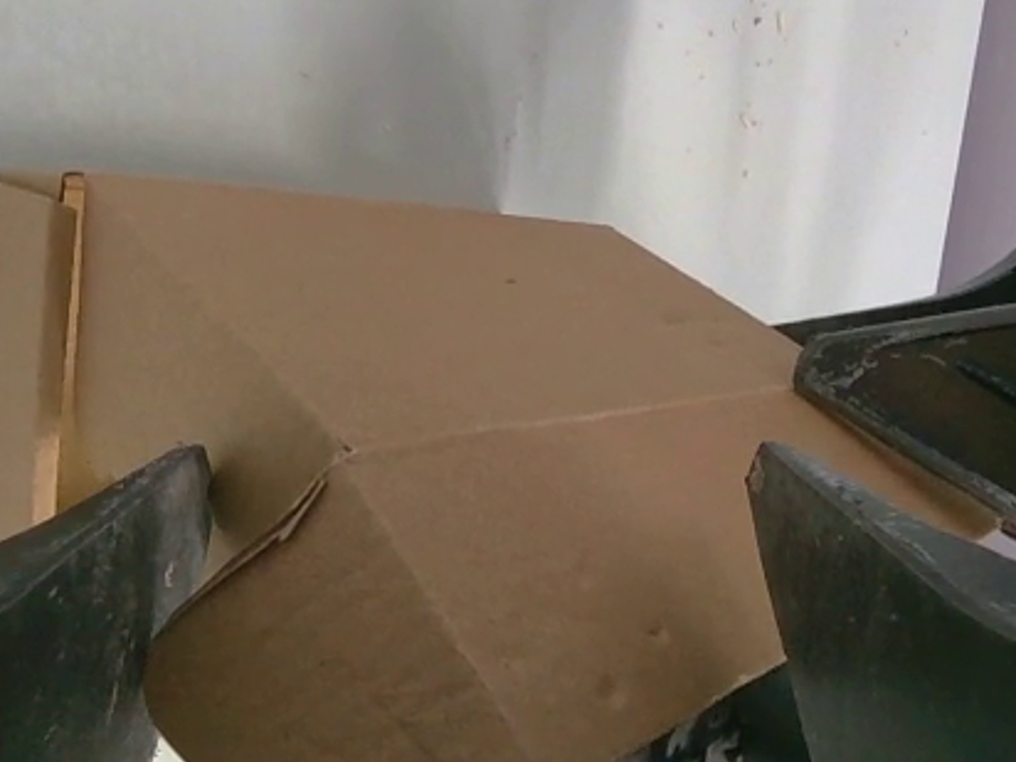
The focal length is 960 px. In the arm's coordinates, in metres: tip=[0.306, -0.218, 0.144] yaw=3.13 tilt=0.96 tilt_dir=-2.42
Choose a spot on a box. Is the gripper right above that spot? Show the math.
Box: pixel (432, 390)
Going straight down, the gripper lands at: (463, 435)
Error right in the image ≈ -0.001 m
Error up in the image ≈ 0.006 m
Image right, in the arm's axes = (cos(yaw), sin(yaw)) = (cos(3.13), sin(3.13)) = (-1.000, 0.012)
Image up, in the arm's axes = (-sin(yaw), cos(yaw)) = (-0.012, -1.000)
Move = error right × image right + error up × image up = -0.001 × (-1.000, 0.012) + 0.006 × (-0.012, -1.000) = (0.001, -0.006) m
Target = tip + move = (0.306, -0.218) + (0.001, -0.006) = (0.307, -0.224) m
Distance to move = √(0.001² + (-0.006)²) = 0.006 m
Lined up (within 0.02 m)? 0.006 < 0.02, so yes
